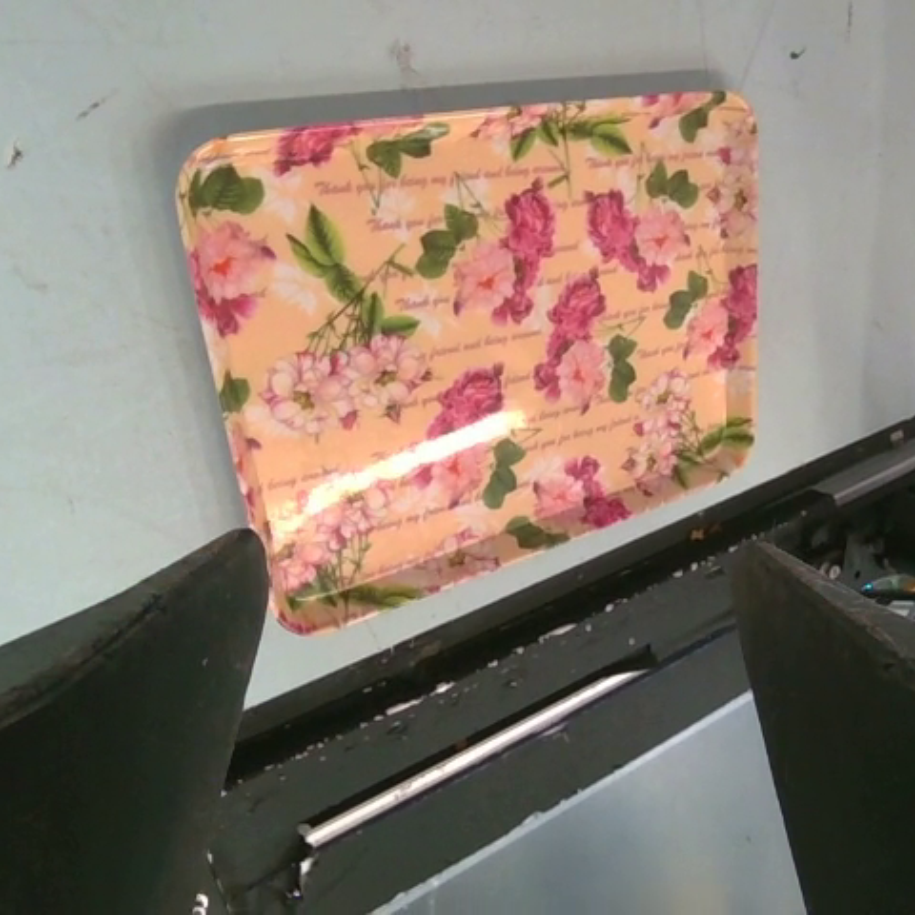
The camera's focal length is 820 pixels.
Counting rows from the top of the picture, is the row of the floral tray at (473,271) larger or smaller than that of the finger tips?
smaller
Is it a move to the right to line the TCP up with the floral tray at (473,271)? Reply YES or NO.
NO
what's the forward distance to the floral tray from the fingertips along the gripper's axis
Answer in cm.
~22.3 cm
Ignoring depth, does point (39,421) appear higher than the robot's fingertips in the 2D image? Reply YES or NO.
YES
